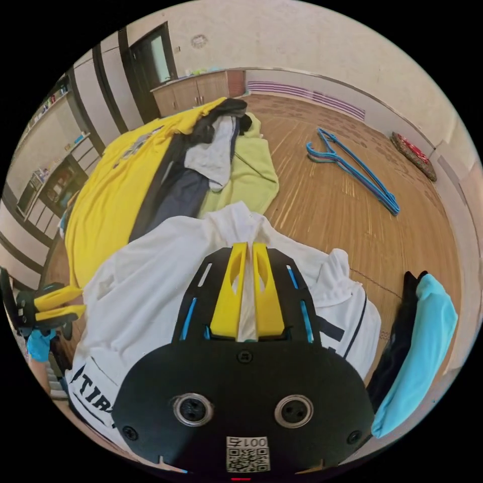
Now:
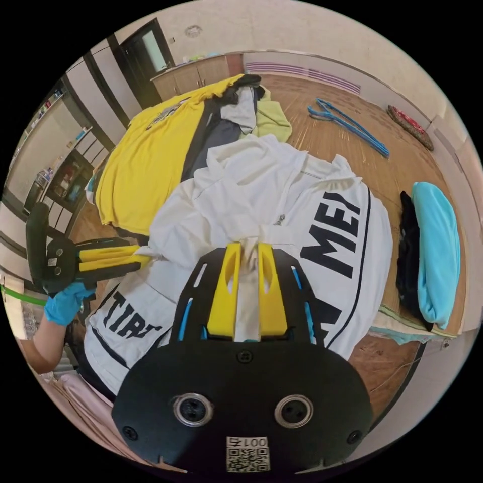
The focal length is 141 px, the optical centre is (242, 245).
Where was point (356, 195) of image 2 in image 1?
[345, 316]
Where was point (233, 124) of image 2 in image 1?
[200, 176]
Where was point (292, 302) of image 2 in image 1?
on the gripper
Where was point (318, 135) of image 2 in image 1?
[314, 191]
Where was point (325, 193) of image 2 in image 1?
hidden
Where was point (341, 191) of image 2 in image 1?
[325, 311]
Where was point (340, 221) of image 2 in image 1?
hidden
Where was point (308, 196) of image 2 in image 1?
hidden
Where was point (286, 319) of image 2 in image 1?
on the gripper
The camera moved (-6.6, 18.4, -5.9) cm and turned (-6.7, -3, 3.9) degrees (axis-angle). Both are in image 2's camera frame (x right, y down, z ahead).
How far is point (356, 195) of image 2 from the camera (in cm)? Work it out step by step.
Same point in image 1: (345, 316)
Lens distortion: too large to triangulate
Depth by eye ~ 23.3 cm
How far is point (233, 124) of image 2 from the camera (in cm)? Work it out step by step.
Same point in image 1: (200, 176)
Lens distortion: too large to triangulate
Depth by eye ~ 33.9 cm
